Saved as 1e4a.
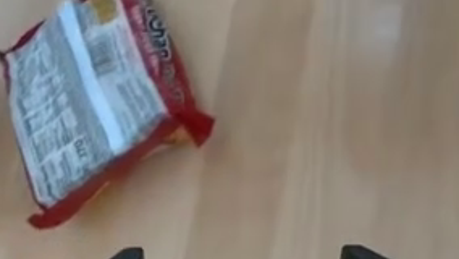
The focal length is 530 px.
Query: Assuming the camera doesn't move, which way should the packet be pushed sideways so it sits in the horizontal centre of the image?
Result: right
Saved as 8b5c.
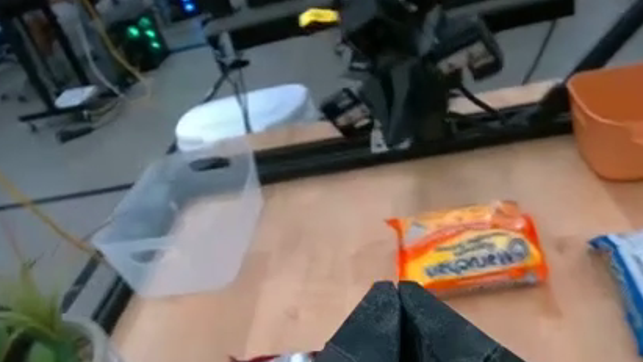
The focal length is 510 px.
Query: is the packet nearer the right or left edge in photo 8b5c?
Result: right
